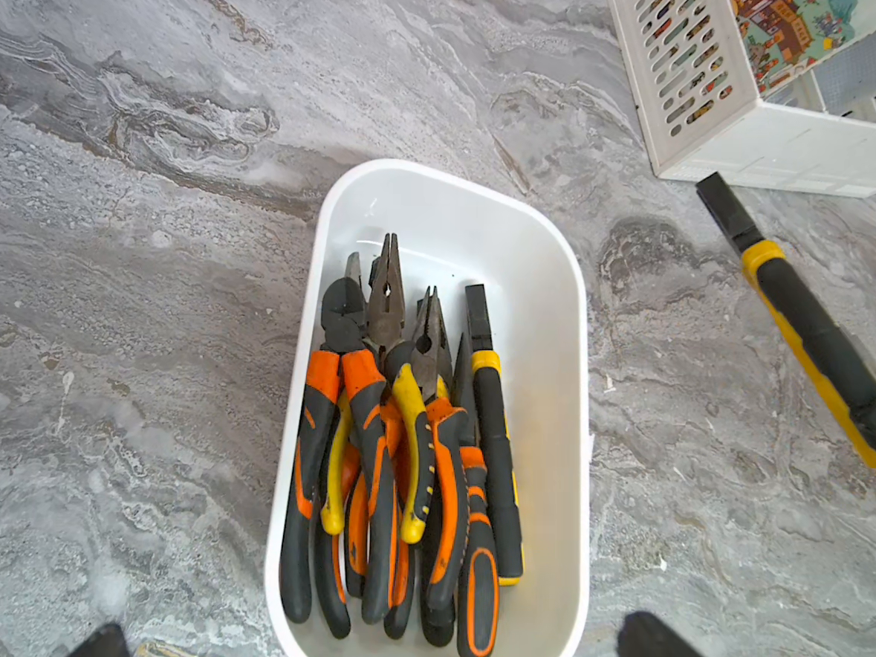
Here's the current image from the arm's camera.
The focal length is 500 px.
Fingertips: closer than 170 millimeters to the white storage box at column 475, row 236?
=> nope
